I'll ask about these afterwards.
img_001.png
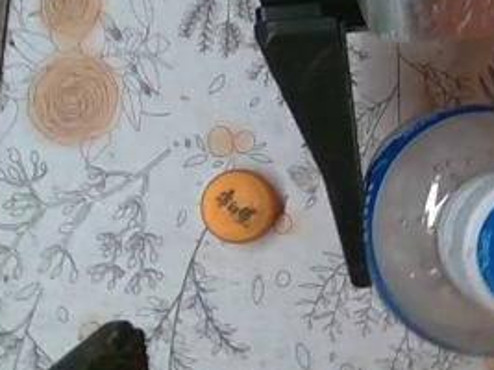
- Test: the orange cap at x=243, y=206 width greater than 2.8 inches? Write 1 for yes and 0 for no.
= 0
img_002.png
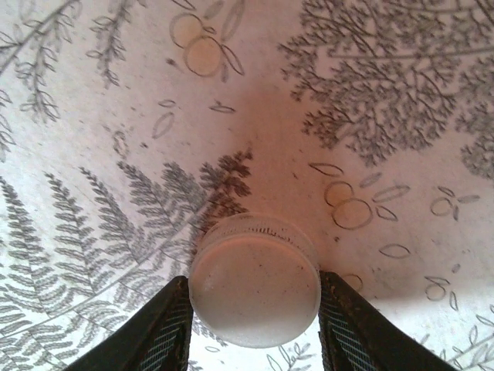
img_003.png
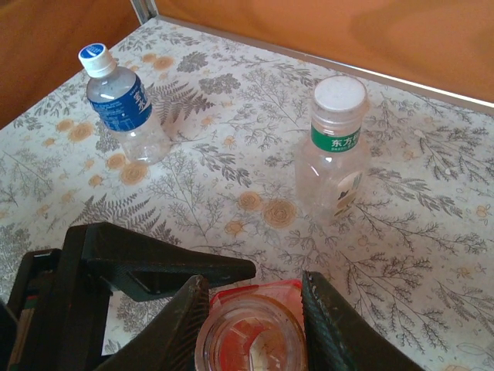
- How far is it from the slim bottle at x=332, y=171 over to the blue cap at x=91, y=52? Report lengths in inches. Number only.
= 10.6
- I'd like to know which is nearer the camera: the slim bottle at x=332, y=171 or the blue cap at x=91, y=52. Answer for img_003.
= slim bottle
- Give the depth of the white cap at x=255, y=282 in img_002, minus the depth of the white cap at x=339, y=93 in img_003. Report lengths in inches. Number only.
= -5.3
